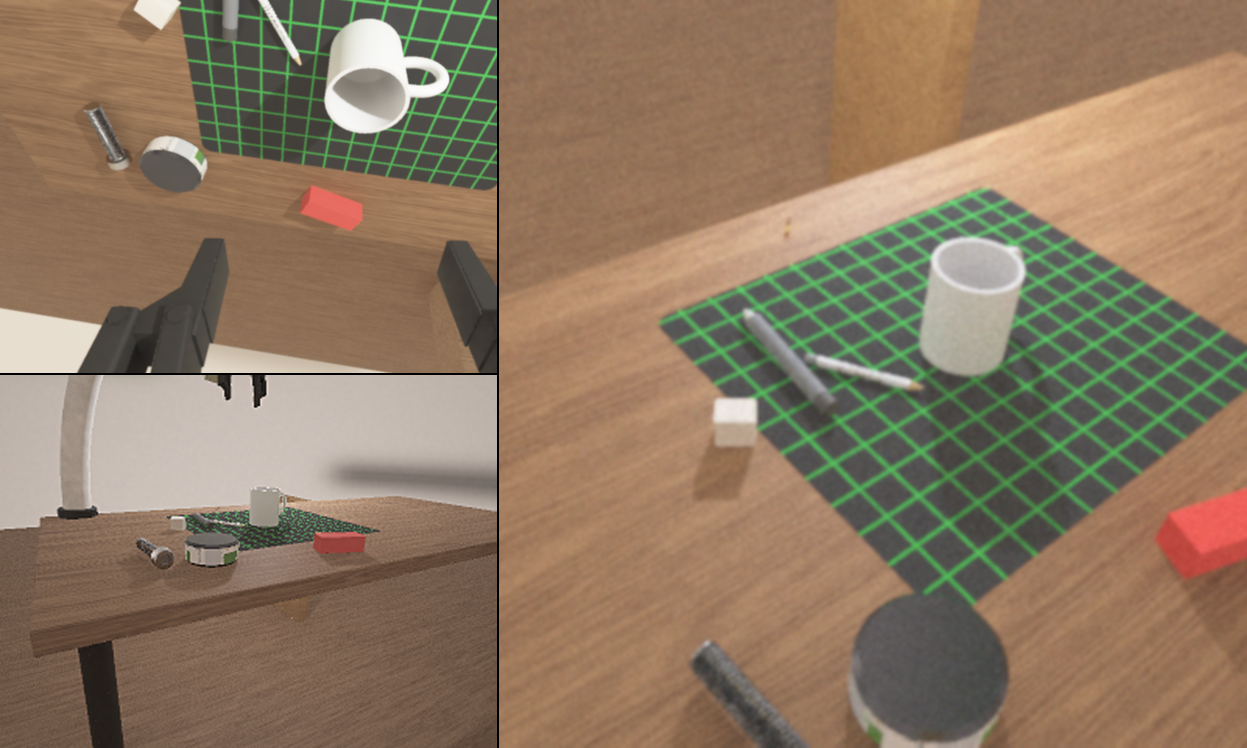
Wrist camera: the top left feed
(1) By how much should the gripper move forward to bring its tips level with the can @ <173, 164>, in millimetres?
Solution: 296 mm
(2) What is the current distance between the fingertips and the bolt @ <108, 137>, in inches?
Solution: 17.0 in
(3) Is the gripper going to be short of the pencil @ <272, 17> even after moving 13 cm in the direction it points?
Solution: Yes
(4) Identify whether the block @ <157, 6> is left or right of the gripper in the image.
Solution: Left
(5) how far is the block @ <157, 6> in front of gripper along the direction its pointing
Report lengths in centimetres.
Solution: 25.8 cm
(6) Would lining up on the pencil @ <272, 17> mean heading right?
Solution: No
